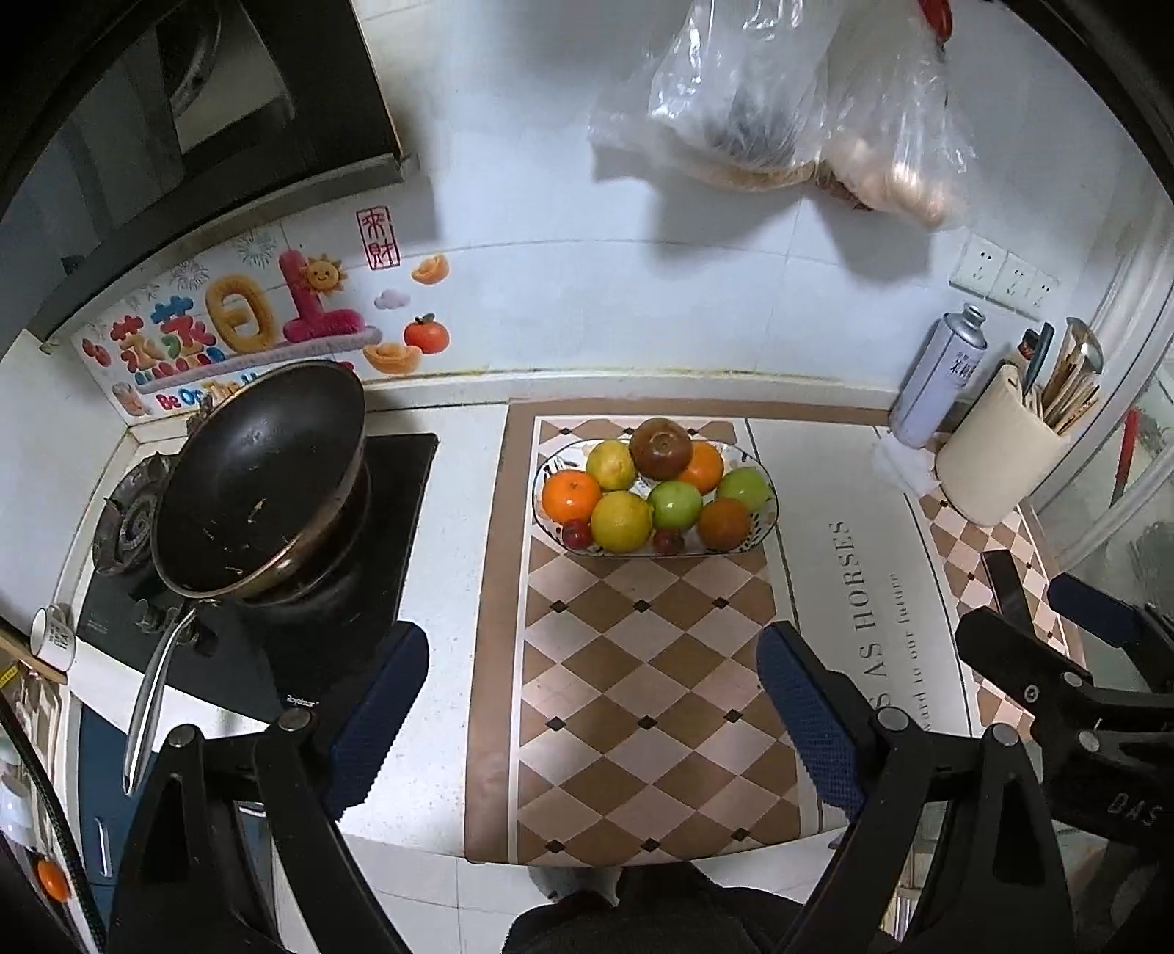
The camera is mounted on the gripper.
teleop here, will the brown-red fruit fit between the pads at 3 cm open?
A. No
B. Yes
A

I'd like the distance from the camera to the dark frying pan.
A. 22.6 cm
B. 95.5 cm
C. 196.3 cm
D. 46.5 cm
D

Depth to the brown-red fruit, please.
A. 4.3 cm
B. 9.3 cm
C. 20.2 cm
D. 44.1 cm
D

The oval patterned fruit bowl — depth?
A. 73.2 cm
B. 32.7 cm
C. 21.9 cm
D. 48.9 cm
D

